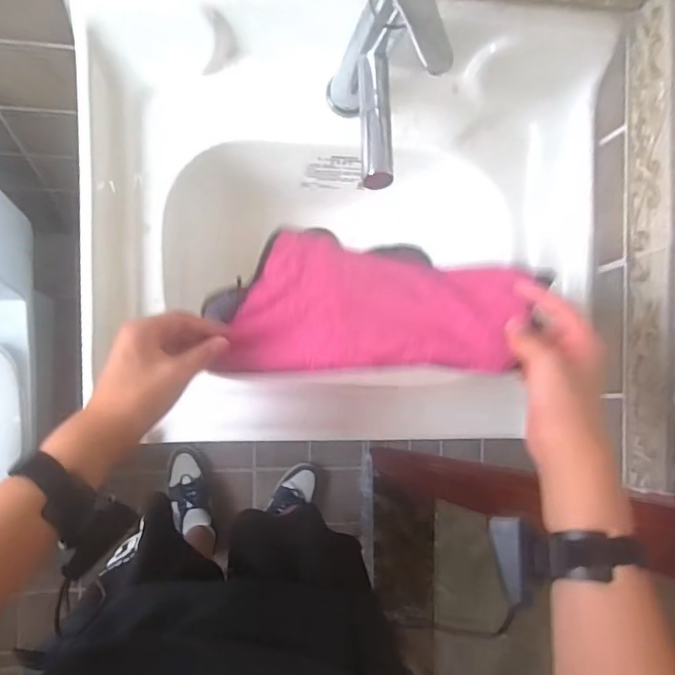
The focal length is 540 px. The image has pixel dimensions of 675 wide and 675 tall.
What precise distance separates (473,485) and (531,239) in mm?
641

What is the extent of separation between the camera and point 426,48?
0.520m

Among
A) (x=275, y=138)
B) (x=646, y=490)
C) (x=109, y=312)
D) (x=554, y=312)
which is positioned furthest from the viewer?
(x=275, y=138)

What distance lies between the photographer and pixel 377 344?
0.509 meters

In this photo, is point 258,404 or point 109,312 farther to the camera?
point 258,404

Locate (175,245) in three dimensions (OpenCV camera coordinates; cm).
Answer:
(-20.1, -10.4, 65.0)

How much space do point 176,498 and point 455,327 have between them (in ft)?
3.279

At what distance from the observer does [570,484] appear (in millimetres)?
426

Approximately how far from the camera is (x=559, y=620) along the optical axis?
1.314 feet

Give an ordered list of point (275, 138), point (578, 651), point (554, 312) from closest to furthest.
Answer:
point (578, 651), point (554, 312), point (275, 138)

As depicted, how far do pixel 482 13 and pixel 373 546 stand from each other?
47.27 inches

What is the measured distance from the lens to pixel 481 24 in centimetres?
68.8

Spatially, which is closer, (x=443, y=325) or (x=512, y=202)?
(x=443, y=325)

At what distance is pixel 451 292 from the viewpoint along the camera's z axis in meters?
0.553

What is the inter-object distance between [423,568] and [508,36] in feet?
3.963

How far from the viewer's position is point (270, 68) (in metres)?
0.672

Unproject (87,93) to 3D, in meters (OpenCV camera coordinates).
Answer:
(-0.269, -0.250, 0.583)

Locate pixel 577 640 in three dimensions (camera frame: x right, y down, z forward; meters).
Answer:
(0.170, 0.223, 0.387)

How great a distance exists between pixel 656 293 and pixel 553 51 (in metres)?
0.306

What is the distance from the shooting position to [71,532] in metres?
0.372

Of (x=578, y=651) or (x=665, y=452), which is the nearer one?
(x=578, y=651)

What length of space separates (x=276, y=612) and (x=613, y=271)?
53.8 cm

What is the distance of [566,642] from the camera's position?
39.2 centimetres
